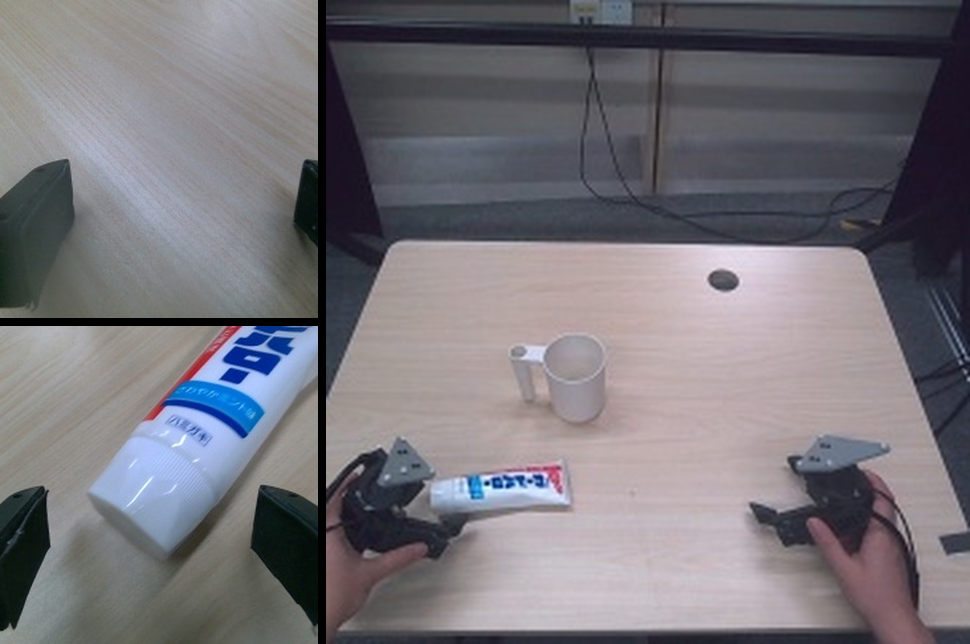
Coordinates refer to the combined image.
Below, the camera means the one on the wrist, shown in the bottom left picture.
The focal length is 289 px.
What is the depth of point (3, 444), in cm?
14.4
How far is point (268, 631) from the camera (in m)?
0.112
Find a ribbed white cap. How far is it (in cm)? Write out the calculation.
Position in the image: (154, 505)
Edge pixels: (113, 460), (193, 529)
Apparent size = √((193 − 113)² + (529 − 460)²) = 106 px
Physical size ≈ 3.5 cm
Depth = focal length × physical size ÷ apparent size = 289 × 3.5 ÷ 106 = 9.5 cm
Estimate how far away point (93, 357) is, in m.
0.155
